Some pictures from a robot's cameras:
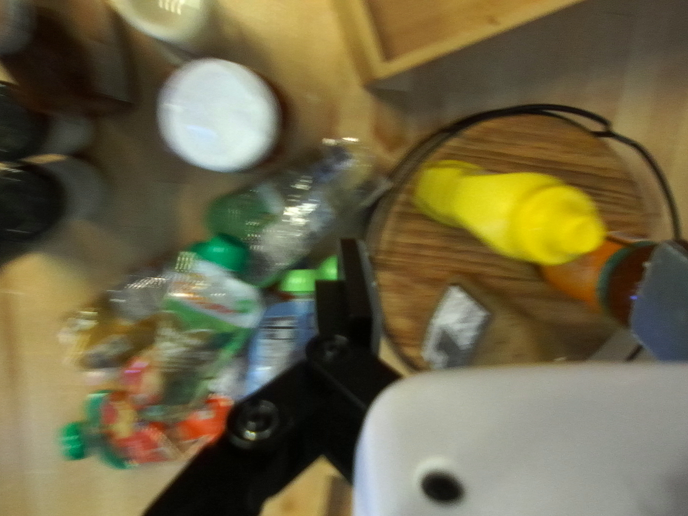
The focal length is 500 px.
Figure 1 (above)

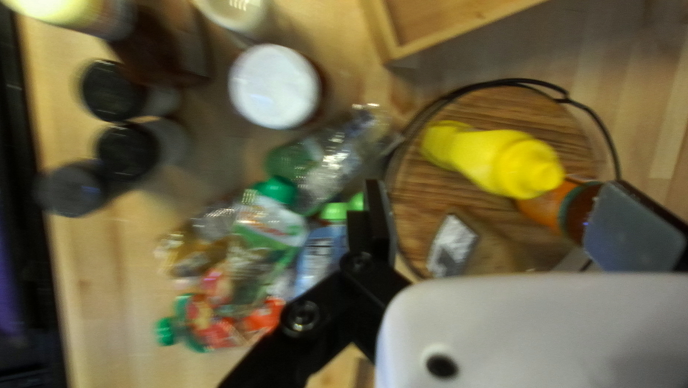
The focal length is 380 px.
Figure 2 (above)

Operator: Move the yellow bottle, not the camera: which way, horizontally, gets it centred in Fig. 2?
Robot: left
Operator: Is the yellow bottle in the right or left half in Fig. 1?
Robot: right
